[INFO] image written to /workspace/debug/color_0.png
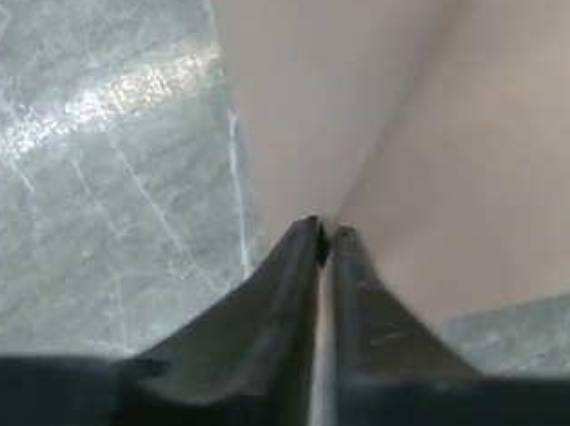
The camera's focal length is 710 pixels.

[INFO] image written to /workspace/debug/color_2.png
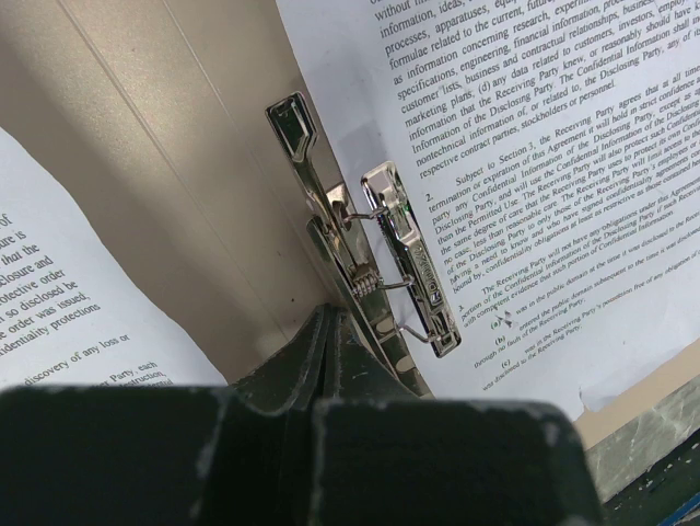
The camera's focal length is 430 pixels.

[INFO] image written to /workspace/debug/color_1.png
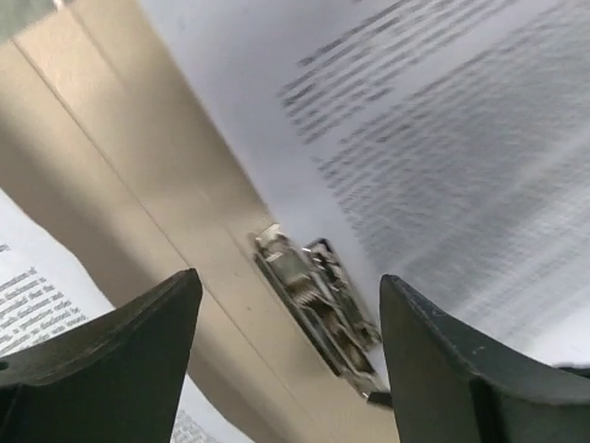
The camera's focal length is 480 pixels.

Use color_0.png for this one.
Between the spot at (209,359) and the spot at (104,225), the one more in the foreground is the spot at (209,359).
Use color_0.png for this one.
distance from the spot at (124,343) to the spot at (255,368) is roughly 321 mm
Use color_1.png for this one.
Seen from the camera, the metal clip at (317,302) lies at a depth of 216 mm.
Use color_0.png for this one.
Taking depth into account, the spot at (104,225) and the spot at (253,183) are 79 mm apart.
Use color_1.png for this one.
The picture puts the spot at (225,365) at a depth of 217 mm.
